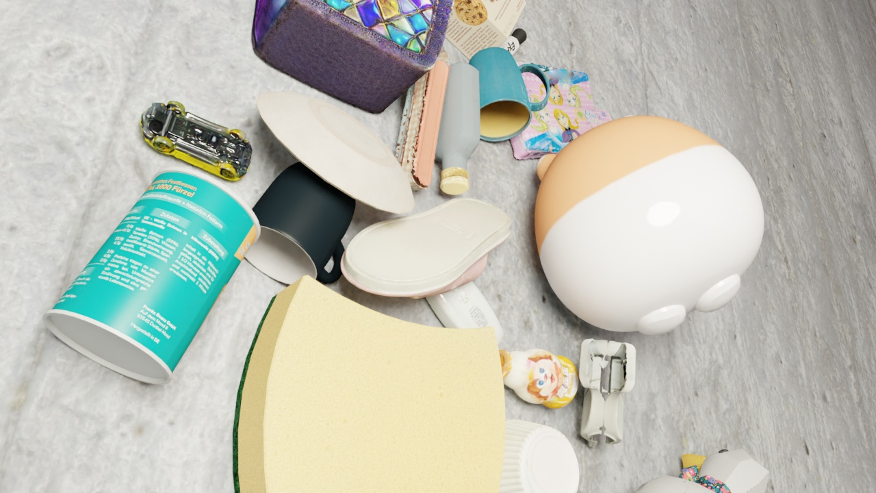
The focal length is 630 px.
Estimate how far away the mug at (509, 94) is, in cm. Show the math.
Edge pixels: (498, 47), (498, 142)
Actual size ≈ 12.7 cm
Apparent size = 142 - 47 = 95 px
Distance = focal length · actual size / apparent size = 630 · 12.7 / 95 = 84.2 cm
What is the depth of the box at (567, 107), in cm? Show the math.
Edge pixels: (586, 73), (516, 158)
Actual size ≈ 16.7 cm
Apparent size = √((586 - 516)² + (158 - 73)²) = 110 px
Distance = focal length · actual size / apparent size = 630 · 16.7 / 110 = 95.6 cm
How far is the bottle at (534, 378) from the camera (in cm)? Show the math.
Edge pixels: (502, 376), (577, 376)
Actual size ≈ 8.7 cm
Apparent size = 577 - 502 = 75 px
Distance = focal length · actual size / apparent size = 630 · 8.7 / 75 = 73.1 cm
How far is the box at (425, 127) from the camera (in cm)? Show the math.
Edge pixels: (442, 49), (419, 190)
Actual size ≈ 17.0 cm
Apparent size = √((442 - 419)² + (190 - 49)²) = 143 px
Distance = focal length · actual size / apparent size = 630 · 17.0 / 143 = 74.9 cm
